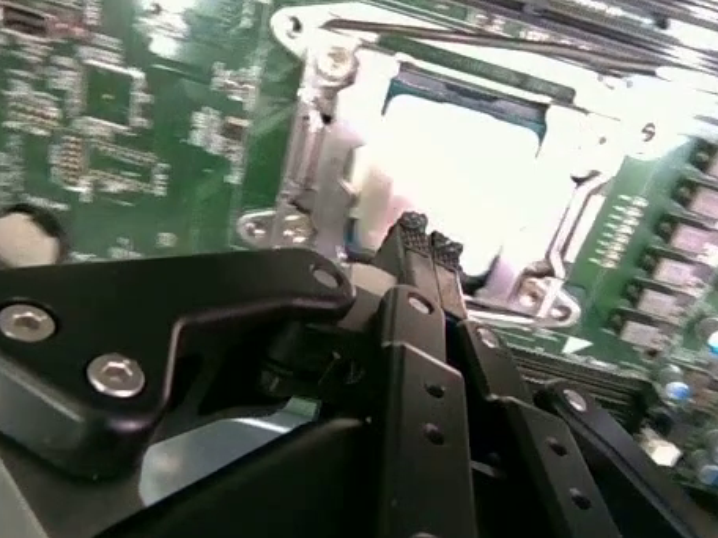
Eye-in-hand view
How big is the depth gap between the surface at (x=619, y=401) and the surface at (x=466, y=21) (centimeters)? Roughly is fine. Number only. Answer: 4
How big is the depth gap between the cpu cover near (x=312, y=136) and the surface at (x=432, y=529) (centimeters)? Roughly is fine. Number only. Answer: 10
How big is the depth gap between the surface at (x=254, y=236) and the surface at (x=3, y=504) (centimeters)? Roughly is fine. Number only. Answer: 12
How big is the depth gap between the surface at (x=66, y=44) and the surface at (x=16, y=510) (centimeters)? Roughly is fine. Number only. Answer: 10
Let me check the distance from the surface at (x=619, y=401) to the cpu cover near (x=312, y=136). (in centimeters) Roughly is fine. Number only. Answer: 12
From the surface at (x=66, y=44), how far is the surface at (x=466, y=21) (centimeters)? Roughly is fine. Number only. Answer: 10
